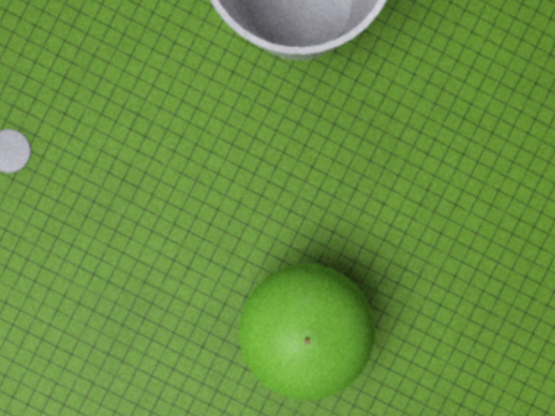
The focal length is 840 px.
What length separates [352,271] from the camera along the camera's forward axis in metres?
0.47

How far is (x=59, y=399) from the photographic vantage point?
473 mm

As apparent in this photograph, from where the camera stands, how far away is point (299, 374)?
1.337 feet

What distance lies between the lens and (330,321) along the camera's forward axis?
0.41 m

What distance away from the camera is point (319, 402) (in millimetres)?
468

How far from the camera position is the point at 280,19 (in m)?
0.47

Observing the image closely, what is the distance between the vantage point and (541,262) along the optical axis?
0.47 meters

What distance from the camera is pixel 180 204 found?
0.47 meters

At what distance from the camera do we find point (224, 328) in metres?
0.47

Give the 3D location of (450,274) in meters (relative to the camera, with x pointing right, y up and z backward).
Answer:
(0.098, -0.038, -0.468)
